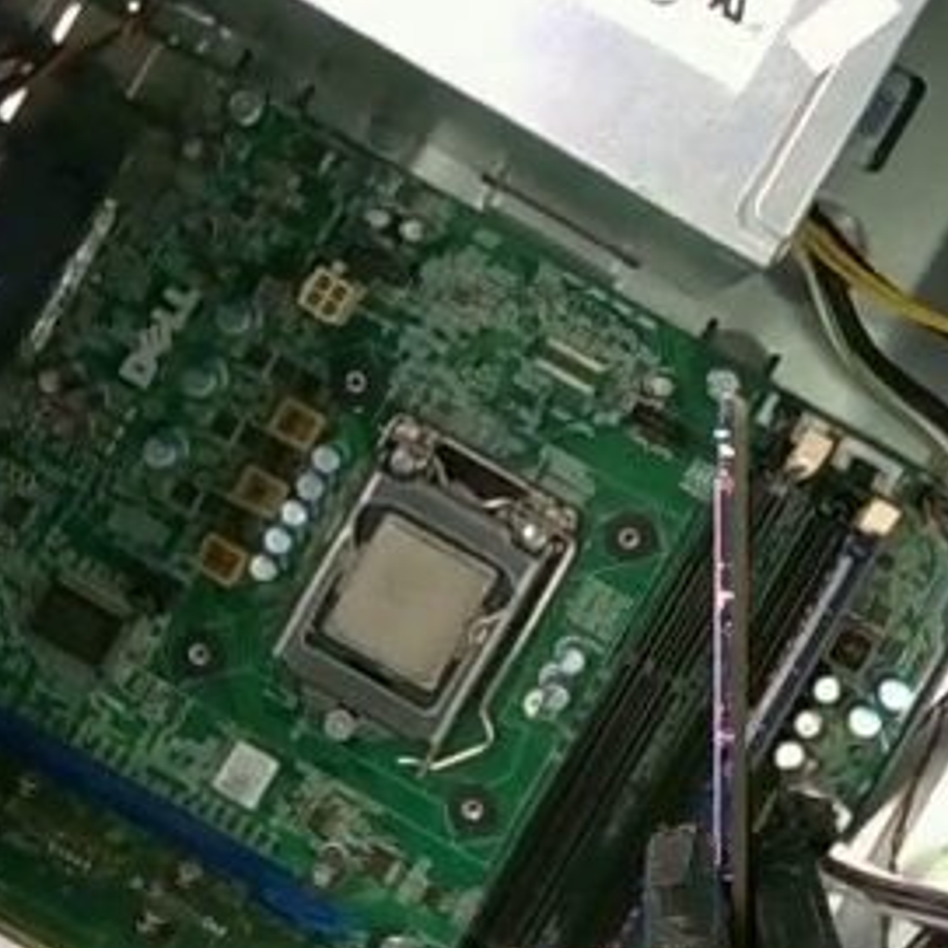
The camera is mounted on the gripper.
Does the CPU socket measure wider than 0.8 inches across? Reply YES or NO.
=> YES
How much distance separates the camera from the green motherboard at (x=141, y=711)?
=> 13.0 inches
What distance separates the CPU socket from the camera?
=> 12.8 inches
